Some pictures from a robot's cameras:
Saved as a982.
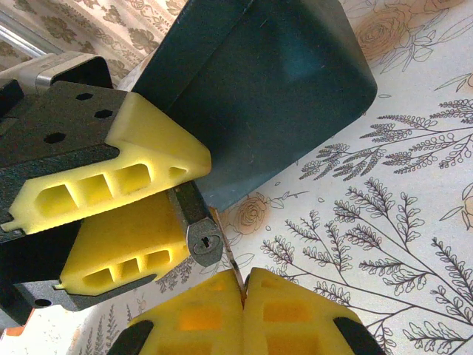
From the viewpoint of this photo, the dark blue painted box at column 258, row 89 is 109 mm away.
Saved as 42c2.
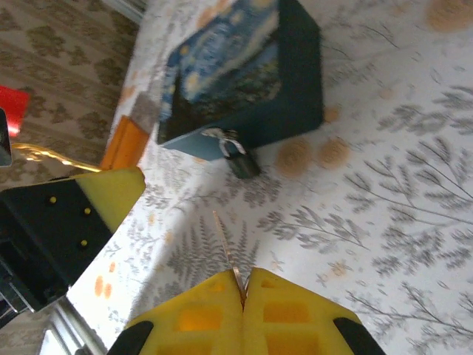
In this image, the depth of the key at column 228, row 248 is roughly 307 mm.
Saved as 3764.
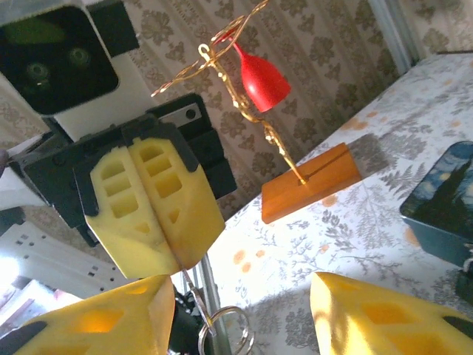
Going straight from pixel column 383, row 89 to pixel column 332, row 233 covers 510 mm.
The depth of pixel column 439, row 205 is 312 mm.
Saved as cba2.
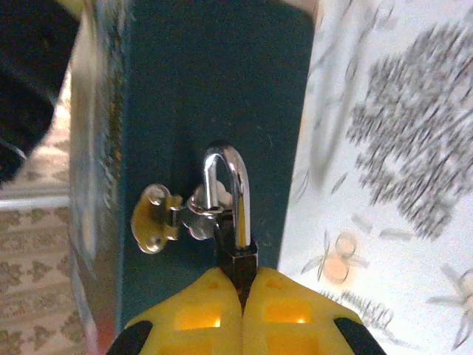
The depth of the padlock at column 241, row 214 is 86 mm.
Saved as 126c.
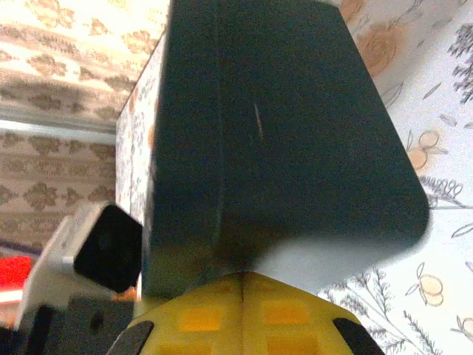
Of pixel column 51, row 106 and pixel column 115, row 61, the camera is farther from pixel column 51, row 106.
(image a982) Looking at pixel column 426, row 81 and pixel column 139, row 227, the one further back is pixel column 426, row 81.
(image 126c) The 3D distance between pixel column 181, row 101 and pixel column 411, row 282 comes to 138 mm.
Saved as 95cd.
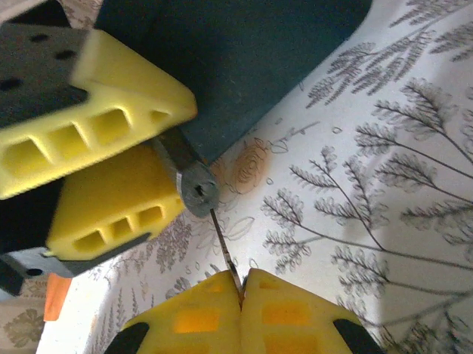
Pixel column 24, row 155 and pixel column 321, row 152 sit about 95 mm from each other.
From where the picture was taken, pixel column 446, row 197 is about 74 mm away.
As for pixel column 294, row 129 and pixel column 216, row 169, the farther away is pixel column 216, row 169.
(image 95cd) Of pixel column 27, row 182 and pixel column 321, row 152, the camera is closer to pixel column 27, row 182.
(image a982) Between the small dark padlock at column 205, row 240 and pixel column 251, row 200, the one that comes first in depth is the small dark padlock at column 205, row 240.
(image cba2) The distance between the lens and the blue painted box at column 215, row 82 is 103 mm.
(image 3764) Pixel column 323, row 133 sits 789 mm from the camera.
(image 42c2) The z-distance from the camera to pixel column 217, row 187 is 352 mm.
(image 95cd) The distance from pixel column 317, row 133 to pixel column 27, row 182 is 98 mm.
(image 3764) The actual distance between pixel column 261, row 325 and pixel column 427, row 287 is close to 233 mm.
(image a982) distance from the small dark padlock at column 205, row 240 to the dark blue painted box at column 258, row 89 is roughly 59 mm
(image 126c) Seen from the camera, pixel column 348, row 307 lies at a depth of 168 mm.
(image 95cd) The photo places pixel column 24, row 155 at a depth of 72 mm.
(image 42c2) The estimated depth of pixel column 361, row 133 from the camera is 242 mm.
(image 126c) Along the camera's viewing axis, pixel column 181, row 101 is 82 mm out.
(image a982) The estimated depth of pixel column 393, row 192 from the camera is 134 mm.
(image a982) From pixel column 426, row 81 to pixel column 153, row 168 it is 142 mm.
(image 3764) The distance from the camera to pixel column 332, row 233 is 479 mm.
